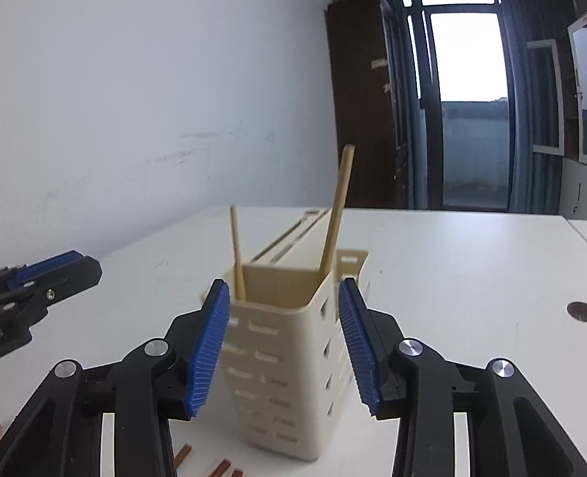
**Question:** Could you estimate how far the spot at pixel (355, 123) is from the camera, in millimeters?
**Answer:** That's 2146 mm.

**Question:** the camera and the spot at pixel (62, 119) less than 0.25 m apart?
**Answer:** No.

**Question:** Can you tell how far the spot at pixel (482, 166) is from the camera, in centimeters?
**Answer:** I'd say 273.8 cm.

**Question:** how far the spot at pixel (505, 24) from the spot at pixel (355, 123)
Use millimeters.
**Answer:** ~1937 mm

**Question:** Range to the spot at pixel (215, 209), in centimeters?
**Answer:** 112.4 cm, roughly.

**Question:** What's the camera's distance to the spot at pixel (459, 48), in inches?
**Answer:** Roughly 94.1 in from the viewpoint.

